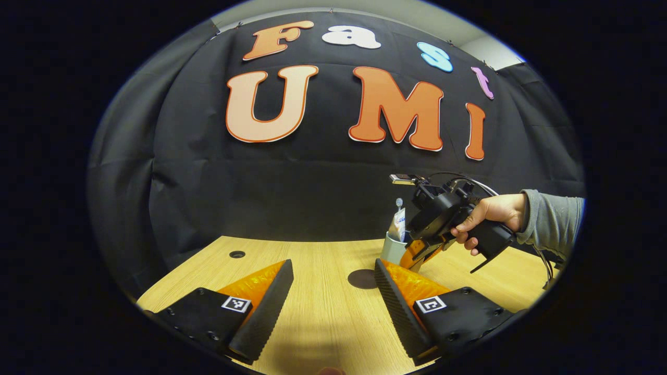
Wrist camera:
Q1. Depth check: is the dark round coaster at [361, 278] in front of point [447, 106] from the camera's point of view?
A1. Yep.

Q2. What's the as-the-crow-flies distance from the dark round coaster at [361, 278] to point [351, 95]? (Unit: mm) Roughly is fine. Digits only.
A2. 596

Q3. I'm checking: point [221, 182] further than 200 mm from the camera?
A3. Yep.

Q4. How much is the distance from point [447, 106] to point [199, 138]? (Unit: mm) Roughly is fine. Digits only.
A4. 943

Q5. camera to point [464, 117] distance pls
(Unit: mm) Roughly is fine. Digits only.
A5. 469

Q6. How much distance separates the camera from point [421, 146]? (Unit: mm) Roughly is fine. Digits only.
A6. 500

